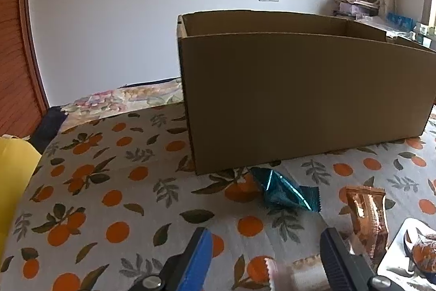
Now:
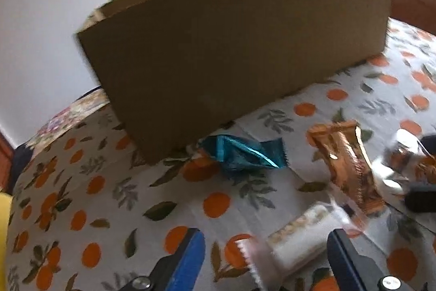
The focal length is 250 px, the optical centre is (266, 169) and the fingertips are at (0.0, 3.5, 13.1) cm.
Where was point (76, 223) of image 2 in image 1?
[109, 199]
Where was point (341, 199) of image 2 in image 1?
[358, 249]
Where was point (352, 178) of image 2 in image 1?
[371, 235]
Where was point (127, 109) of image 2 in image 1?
[196, 122]
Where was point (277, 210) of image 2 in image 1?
[301, 245]
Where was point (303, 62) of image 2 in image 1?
[350, 127]
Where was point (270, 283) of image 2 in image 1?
out of view
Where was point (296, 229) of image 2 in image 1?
[316, 262]
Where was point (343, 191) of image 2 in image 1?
[361, 243]
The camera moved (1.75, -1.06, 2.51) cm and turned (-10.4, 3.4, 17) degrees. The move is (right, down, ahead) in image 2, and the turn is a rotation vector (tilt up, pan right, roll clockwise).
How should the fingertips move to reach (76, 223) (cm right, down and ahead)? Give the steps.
In image 1: (109, 199)
Lens distortion: too large to triangulate
Depth: about 16.0 cm
Right of the camera: about -15.9 cm
Down from the camera: about 4.4 cm
Offset = (right, down, depth) - fingertips = (-15.9, 4.4, 16.0) - (0.0, 3.5, 13.1) = (-15.9, 0.9, 2.9) cm
Between the fingers? no
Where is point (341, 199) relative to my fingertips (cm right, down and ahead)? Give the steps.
In image 1: (358, 249)
Lens distortion: too large to triangulate
Depth: about 14.0 cm
Right of the camera: about 4.4 cm
Down from the camera: about 1.7 cm
Offset = (right, down, depth) - fingertips = (4.4, 1.7, 14.0) - (0.0, 3.5, 13.1) = (4.4, -1.8, 0.9) cm
Between the fingers? maybe
